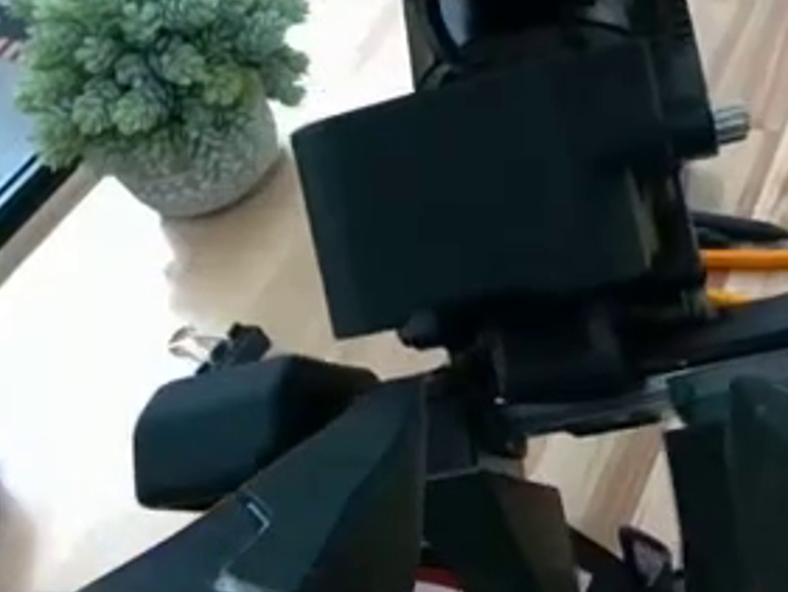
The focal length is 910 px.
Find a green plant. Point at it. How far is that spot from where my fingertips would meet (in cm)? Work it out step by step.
Where the fingertips would meet: at (594, 427), depth: about 11.0 cm
Green plant: at (158, 54), depth: about 42.7 cm
Forward = object depth - fingertip depth = 42.7 - 11.0 = 31.7 cm
Right of the fingertips: about -17.6 cm
Down from the fingertips: about -12.0 cm
Total distance = sqrt(forward^2 + right^2 + down^2) = sqrt(31.7^2 + (-17.6)^2 + (-12.0)^2) = 38.2 cm
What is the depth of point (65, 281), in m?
0.500
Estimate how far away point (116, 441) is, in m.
0.420
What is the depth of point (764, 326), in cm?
15.9
